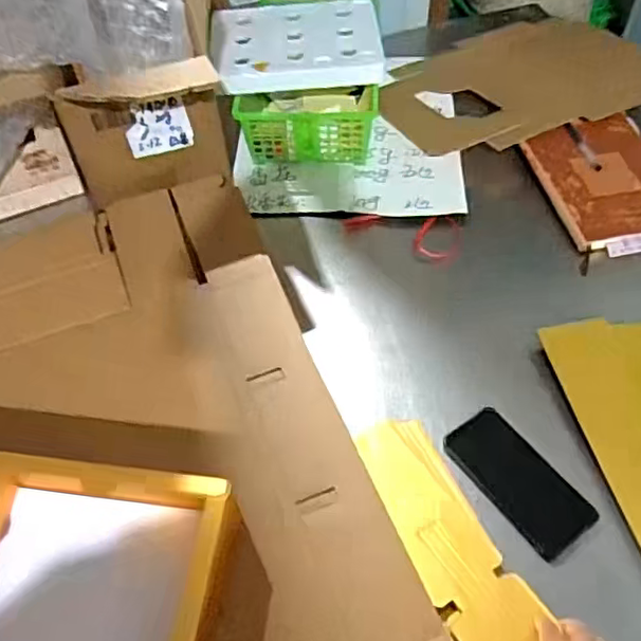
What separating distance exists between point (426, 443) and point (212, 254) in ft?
1.109

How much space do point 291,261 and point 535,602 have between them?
0.500m

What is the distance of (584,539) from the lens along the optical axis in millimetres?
638

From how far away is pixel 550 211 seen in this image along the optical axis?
88.7 cm

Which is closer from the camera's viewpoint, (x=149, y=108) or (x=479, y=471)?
(x=479, y=471)

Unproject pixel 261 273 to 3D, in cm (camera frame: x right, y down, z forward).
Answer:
(-6.9, -5.5, 75.2)

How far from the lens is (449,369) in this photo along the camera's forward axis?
78.5cm

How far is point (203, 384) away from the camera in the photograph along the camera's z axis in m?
0.667

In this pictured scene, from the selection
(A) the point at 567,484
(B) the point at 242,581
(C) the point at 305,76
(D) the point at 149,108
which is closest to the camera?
(B) the point at 242,581

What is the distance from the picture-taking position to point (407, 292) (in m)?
0.845

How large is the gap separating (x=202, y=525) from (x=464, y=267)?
1.690 feet

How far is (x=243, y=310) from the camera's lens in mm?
720

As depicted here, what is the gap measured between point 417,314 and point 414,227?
0.141 m

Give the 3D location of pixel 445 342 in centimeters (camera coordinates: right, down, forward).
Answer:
(15.8, 2.7, 81.2)

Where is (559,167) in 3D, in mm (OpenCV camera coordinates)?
(339, -217, 915)

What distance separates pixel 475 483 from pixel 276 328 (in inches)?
10.54

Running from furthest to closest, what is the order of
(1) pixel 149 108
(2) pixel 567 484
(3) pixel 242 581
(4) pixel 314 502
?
(1) pixel 149 108
(2) pixel 567 484
(4) pixel 314 502
(3) pixel 242 581

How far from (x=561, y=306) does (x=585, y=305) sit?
30mm

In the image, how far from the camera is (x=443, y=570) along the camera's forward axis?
60.6 centimetres

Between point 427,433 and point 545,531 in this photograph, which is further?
point 427,433

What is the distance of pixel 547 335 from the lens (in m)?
0.794

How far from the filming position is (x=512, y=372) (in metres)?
0.784

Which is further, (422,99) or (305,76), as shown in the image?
(422,99)
